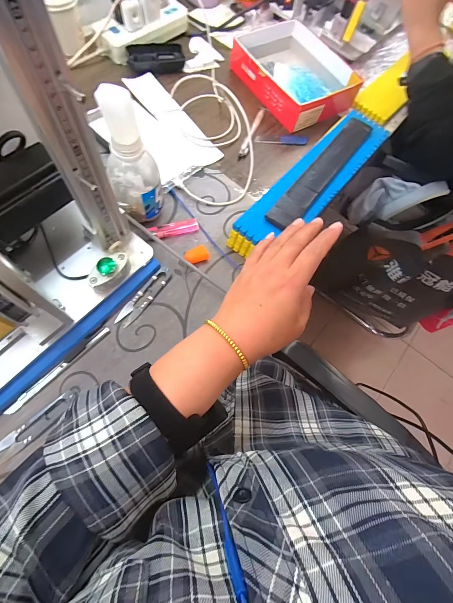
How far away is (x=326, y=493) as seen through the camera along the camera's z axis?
0.185 metres

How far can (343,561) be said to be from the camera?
15.1 cm

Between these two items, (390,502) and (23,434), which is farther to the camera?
(23,434)

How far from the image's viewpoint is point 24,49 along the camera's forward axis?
0.614 feet

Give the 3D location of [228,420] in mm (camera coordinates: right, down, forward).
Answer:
(2, 139, 334)

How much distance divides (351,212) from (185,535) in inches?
27.27

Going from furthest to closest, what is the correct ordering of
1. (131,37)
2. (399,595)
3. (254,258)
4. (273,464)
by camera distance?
(131,37) > (254,258) > (273,464) > (399,595)

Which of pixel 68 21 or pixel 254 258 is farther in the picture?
pixel 68 21

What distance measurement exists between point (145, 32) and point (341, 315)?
1015mm

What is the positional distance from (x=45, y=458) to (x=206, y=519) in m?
0.123

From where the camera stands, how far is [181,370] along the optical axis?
0.245 meters

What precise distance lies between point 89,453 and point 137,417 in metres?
0.039

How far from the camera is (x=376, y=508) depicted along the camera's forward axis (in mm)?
169

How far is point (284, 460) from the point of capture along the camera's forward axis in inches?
8.78

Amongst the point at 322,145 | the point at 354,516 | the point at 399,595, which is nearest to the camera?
the point at 399,595

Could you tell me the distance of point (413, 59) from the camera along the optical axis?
0.516 metres

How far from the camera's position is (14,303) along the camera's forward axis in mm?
225

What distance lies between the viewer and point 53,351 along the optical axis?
1.161 feet

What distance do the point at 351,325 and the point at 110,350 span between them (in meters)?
0.989

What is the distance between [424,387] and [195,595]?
47.58 inches

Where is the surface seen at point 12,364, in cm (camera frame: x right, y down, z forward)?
(-25.0, 7.4, 33.6)

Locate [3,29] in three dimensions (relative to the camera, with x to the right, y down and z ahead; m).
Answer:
(-0.135, -0.165, 0.174)

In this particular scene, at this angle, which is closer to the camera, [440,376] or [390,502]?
[390,502]
